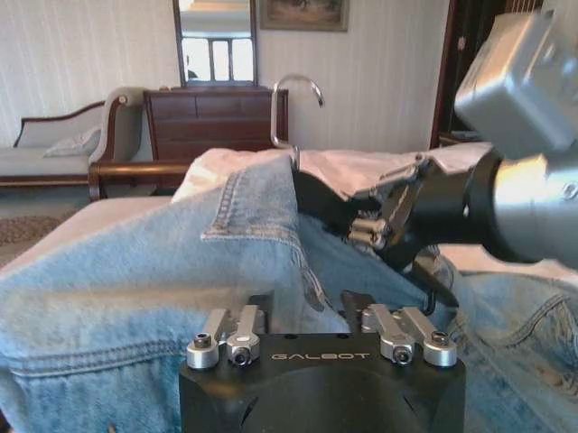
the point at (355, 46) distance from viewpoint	3.28 metres
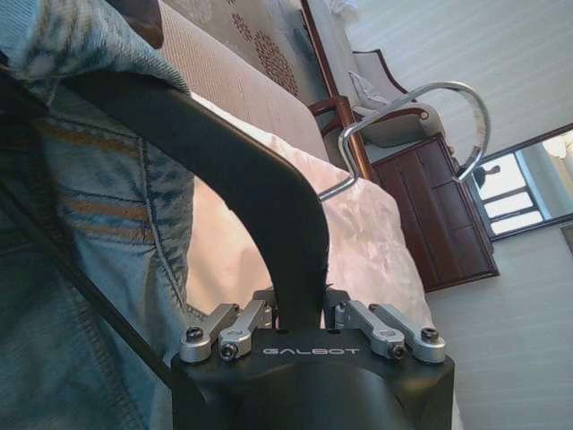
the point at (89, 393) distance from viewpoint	0.26 metres
